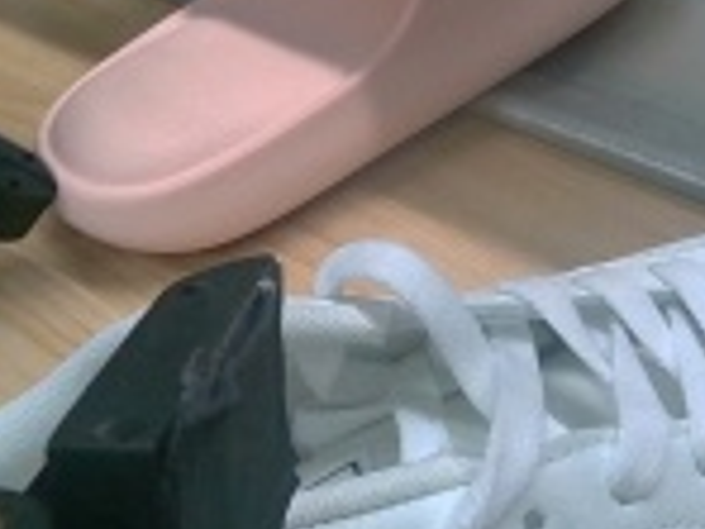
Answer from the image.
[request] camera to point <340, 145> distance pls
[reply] Around 309 mm.
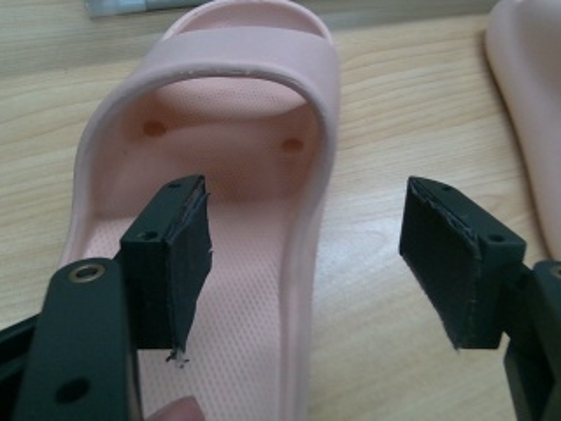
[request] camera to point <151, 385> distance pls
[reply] Around 131 mm.
